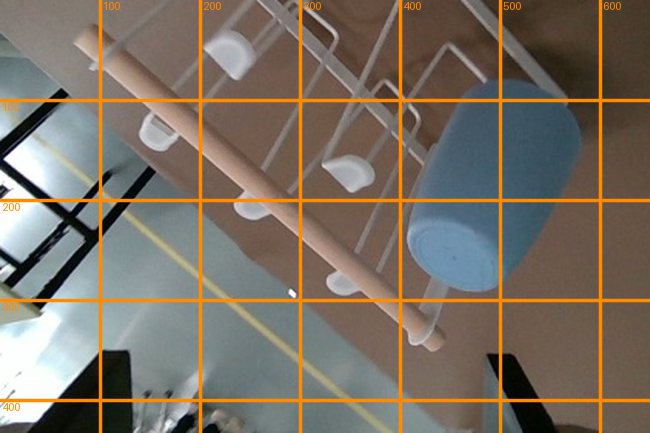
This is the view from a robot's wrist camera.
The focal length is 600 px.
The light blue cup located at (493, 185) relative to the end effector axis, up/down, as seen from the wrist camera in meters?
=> Up: 0.028 m.
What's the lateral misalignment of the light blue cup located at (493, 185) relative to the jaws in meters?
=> Right: 0.080 m.
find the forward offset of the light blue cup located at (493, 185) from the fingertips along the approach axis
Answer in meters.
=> 0.127 m.
